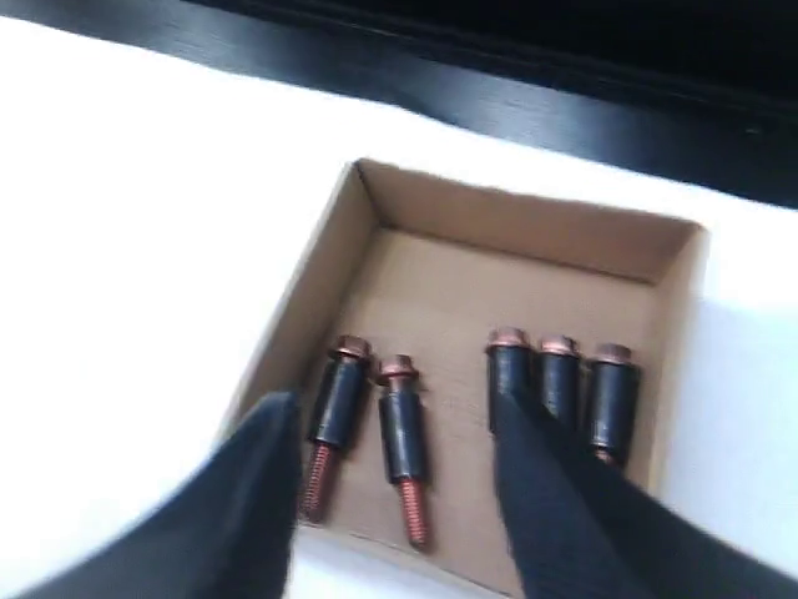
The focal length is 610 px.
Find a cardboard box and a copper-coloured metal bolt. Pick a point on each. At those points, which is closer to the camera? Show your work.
Cardboard box: at (419, 261), depth ≈ 26.2 cm
Copper-coloured metal bolt: at (403, 443), depth ≈ 22.3 cm
Comparison: 22.3 < 26.2
Closer to the camera: copper-coloured metal bolt
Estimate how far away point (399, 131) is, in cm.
28.8
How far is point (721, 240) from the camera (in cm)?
25.0
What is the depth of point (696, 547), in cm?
6.8
